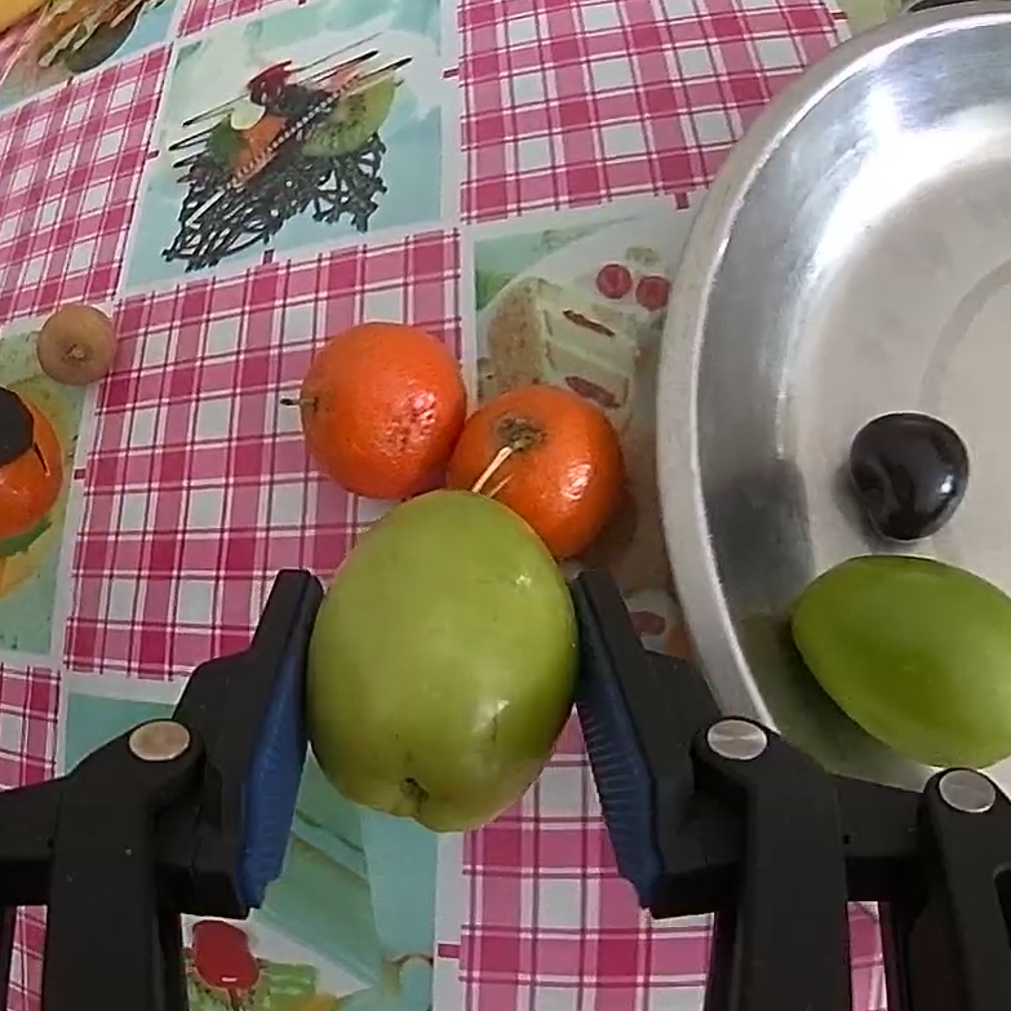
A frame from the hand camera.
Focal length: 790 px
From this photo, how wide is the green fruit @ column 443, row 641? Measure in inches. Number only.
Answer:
1.4
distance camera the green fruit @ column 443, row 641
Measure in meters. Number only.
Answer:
0.093
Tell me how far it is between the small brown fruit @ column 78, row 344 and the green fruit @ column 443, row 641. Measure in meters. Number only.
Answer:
0.179
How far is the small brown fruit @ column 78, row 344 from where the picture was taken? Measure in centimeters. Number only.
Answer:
22.6
